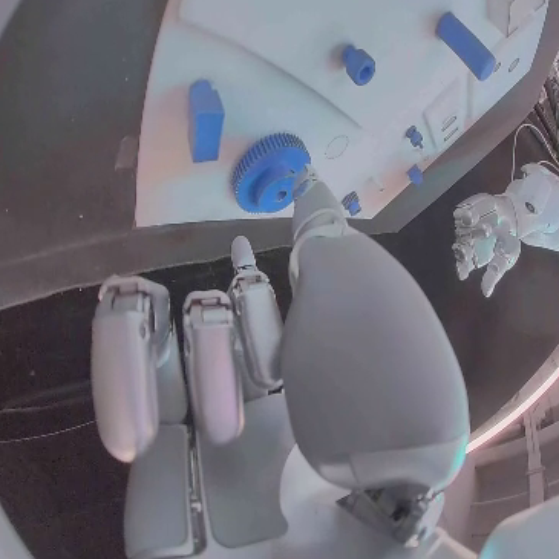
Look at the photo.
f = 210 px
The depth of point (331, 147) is 15 cm.
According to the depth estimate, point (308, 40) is 6 cm from the camera.
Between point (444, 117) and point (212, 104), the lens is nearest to point (212, 104).
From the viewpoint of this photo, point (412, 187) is 34 cm away.
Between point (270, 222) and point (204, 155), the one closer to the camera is point (204, 155).
